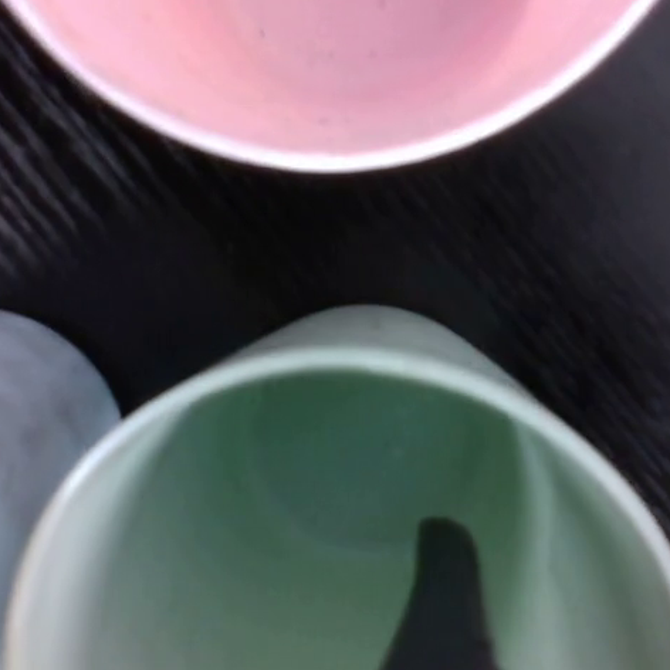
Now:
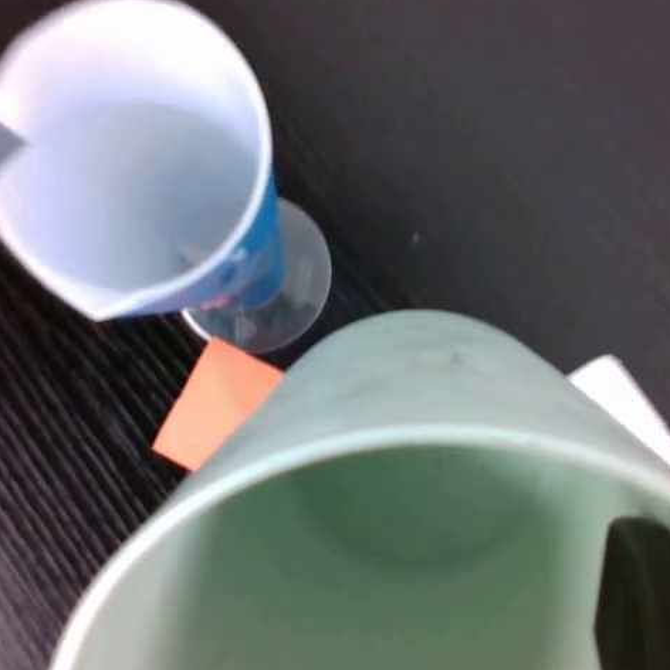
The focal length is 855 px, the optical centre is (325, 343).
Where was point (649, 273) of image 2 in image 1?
out of view
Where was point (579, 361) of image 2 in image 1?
out of view
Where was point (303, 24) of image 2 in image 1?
out of view
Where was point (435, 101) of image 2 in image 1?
out of view
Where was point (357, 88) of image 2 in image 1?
out of view
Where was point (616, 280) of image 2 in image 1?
out of view
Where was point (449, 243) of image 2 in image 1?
out of view
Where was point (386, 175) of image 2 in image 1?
out of view
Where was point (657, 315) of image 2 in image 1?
out of view
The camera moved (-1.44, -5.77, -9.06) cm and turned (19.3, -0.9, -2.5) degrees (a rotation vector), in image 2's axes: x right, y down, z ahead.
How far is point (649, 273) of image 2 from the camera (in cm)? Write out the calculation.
Same point in image 1: out of view, so can't triangulate
Depth by eye ≈ 26.5 cm
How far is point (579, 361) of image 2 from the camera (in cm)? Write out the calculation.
Same point in image 1: out of view, so can't triangulate
Depth by eye ≈ 26.4 cm
